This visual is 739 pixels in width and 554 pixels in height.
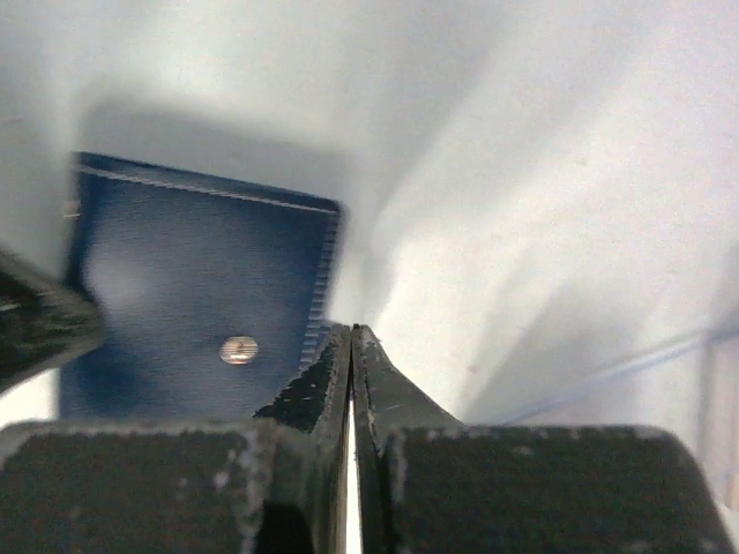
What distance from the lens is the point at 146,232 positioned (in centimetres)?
14.0

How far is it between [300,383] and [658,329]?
0.19m

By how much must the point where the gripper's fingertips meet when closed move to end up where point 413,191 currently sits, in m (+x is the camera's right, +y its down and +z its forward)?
(0.021, -0.048, 0.023)

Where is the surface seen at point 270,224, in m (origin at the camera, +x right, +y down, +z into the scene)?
(-0.030, -0.016, 0.150)

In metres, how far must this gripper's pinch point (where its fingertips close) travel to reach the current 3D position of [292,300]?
0.02

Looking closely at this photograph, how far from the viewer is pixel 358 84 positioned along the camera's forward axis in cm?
15.7

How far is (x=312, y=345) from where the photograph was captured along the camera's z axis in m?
0.16

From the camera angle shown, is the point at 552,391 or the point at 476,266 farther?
the point at 552,391

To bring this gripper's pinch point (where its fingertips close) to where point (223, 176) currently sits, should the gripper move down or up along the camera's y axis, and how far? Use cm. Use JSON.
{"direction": "up", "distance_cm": 4.9}

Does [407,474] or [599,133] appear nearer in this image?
[407,474]

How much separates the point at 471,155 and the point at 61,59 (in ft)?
0.42

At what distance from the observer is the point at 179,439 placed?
33mm

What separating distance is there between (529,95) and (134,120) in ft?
0.43

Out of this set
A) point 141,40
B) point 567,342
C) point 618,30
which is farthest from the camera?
point 567,342

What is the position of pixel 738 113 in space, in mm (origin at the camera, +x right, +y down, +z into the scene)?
(149, -66, 205)

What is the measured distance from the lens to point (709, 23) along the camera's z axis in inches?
7.46

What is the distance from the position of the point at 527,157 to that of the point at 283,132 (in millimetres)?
88

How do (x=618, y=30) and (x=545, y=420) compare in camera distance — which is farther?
(x=545, y=420)

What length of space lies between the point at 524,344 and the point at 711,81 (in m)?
0.13

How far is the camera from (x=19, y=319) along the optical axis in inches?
4.58

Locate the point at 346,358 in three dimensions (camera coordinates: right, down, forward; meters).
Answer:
(-0.005, 0.019, 0.115)

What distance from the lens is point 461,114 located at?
0.17m

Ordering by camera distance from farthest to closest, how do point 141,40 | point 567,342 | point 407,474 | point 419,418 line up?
1. point 567,342
2. point 141,40
3. point 419,418
4. point 407,474

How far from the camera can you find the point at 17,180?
0.447ft

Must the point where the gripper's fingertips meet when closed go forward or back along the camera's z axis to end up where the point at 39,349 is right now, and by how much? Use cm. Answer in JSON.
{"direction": "back", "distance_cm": 2.8}

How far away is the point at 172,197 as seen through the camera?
14.0 centimetres

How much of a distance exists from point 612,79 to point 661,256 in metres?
0.08
